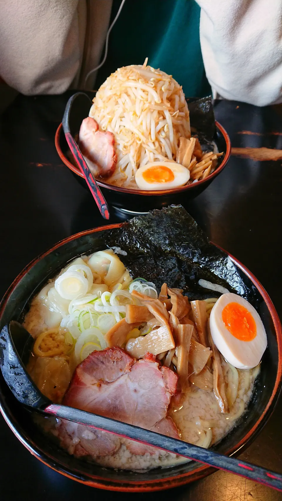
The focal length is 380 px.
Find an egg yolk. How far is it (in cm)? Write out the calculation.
Pixel: (239, 322)
Opposite edges: (226, 304), (252, 339)
Size in pixels = sqrt((252 - 226)**2 + (339 - 304)**2) = 44 px
True size ~ 3.4 cm
Distance from the camera = focal length * true size / size in pixels = 380 * 3.4 / 44 = 29.4 cm
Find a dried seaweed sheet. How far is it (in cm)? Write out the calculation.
Pixel: (176, 255)
Opposite edges: (113, 229), (258, 295)
Size in pixels = sqrt((258 - 113)**2 + (295 - 229)**2) = 159 px
True size ~ 14.0 cm
Distance from the camera = focal length * true size / size in pixels = 380 * 14.0 / 159 = 33.5 cm
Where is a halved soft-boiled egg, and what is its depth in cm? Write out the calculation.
Pixel: (237, 331)
Opposite edges: (223, 294), (251, 368)
Size in pixels = sqrt((251 - 223)**2 + (368 - 294)**2) = 79 px
True size ~ 6.1 cm
Distance from the camera = focal length * true size / size in pixels = 380 * 6.1 / 79 = 29.3 cm
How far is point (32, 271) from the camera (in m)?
0.31
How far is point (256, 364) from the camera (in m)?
0.29
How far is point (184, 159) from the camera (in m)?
0.41
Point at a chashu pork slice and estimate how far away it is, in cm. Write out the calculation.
Pixel: (122, 397)
Opposite edges: (65, 393), (169, 401)
Size in pixels = sqrt((169 - 65)**2 + (401 - 393)**2) = 104 px
True size ~ 7.4 cm
Distance from the camera = focal length * true size / size in pixels = 380 * 7.4 / 104 = 27.0 cm
